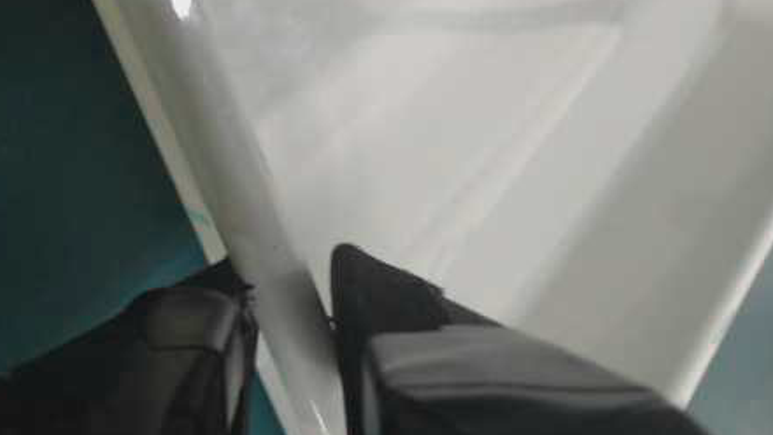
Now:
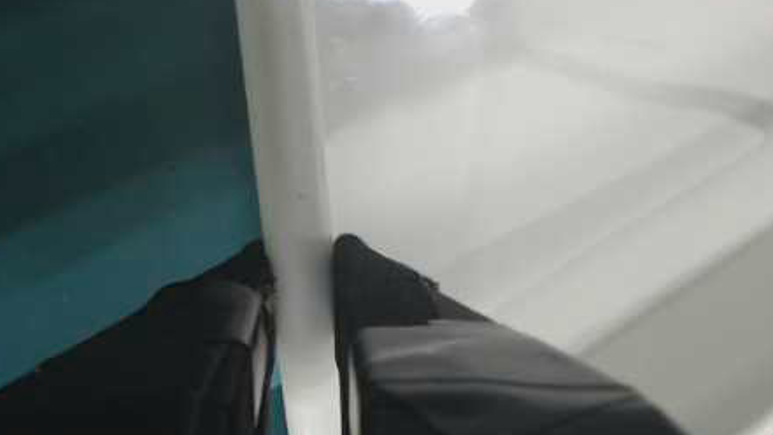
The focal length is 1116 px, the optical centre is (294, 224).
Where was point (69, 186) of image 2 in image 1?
out of view
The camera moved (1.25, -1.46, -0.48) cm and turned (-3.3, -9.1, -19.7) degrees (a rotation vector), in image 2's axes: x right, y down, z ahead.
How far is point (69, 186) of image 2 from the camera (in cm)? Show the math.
In image 1: out of view, so can't triangulate
Depth by eye ≈ 16.6 cm
